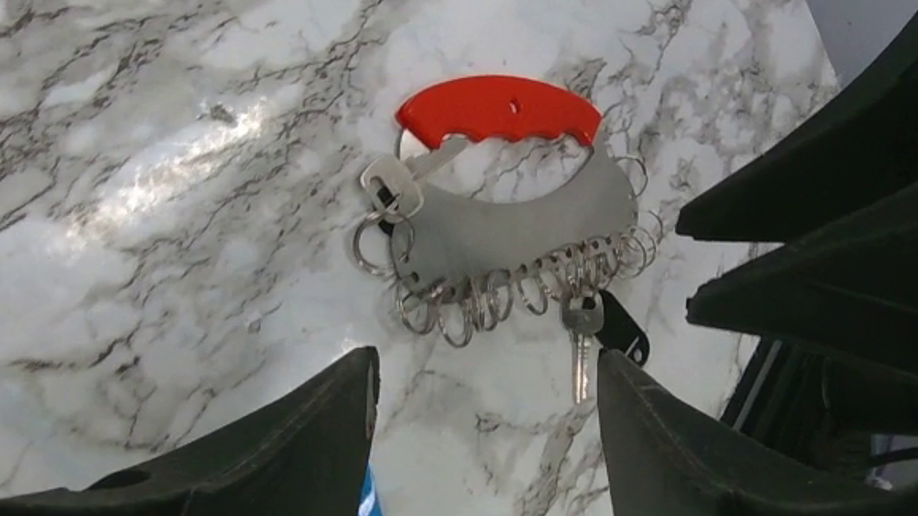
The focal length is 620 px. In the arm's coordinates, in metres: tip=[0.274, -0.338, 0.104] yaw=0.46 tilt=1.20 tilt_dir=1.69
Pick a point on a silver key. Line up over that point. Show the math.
Silver key: at (583, 308)
Going straight down, the gripper lands at: (331, 379)
Error right in the image ~ 0.123 m
Error up in the image ~ 0.036 m
Image right, in the arm's axes = (cos(yaw), sin(yaw)) = (cos(0.46), sin(0.46)) = (0.896, 0.444)
Image up, in the arm's axes = (-sin(yaw), cos(yaw)) = (-0.444, 0.896)
Move = error right * image right + error up * image up = 0.123 * (0.896, 0.444) + 0.036 * (-0.444, 0.896) = (0.094, 0.087) m
Target = tip + move = (0.274, -0.338) + (0.094, 0.087) = (0.368, -0.251) m
Length of the move = sqrt(0.094**2 + 0.087**2) = 0.128 m
Lined up before the move (within 0.02 m)? 0.128 >= 0.02, so no
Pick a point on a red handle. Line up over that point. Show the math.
Red handle: at (485, 107)
Going straight down, the gripper lands at: (331, 379)
Error right in the image ~ 0.058 m
Error up in the image ~ 0.117 m
Image right, in the arm's axes = (cos(yaw), sin(yaw)) = (cos(0.46), sin(0.46)) = (0.896, 0.444)
Image up, in the arm's axes = (-sin(yaw), cos(yaw)) = (-0.444, 0.896)
Move = error right * image right + error up * image up = 0.058 * (0.896, 0.444) + 0.117 * (-0.444, 0.896) = (0.000, 0.131) m
Target = tip + move = (0.274, -0.338) + (0.000, 0.131) = (0.274, -0.207) m
Length of the move = sqrt(0.000**2 + 0.131**2) = 0.131 m
Lined up before the move (within 0.02 m)? 0.131 >= 0.02, so no
